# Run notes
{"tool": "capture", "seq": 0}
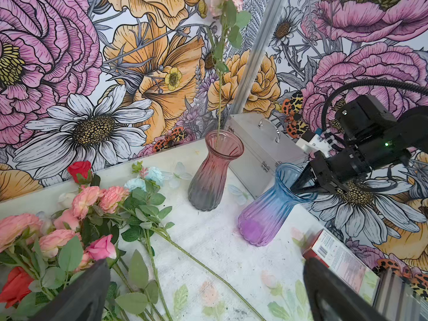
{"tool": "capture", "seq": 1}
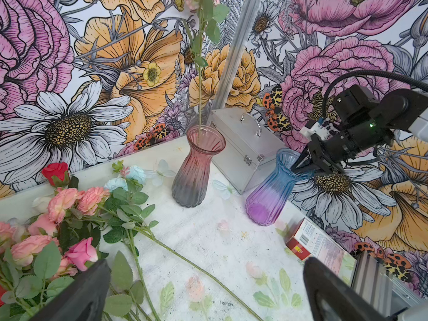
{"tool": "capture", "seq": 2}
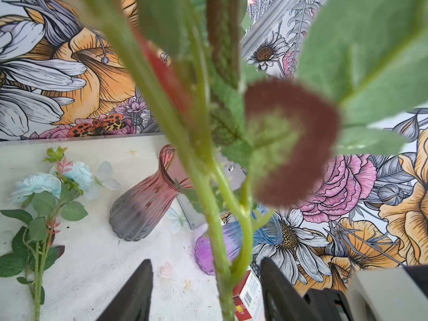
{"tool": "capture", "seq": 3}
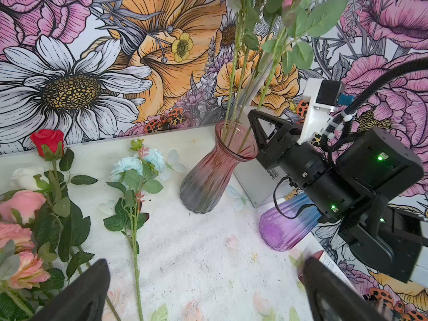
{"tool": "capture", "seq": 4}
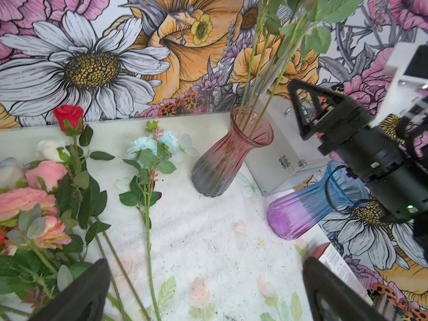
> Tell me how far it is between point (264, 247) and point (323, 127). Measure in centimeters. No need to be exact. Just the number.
36
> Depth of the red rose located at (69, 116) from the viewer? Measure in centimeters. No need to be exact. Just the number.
41
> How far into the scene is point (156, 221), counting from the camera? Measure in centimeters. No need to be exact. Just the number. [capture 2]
41
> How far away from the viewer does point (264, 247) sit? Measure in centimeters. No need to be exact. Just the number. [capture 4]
51
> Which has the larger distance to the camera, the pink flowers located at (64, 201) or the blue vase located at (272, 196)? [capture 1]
blue vase
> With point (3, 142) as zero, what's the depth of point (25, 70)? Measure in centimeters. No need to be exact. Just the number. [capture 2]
-7
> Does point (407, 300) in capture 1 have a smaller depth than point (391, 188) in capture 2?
no
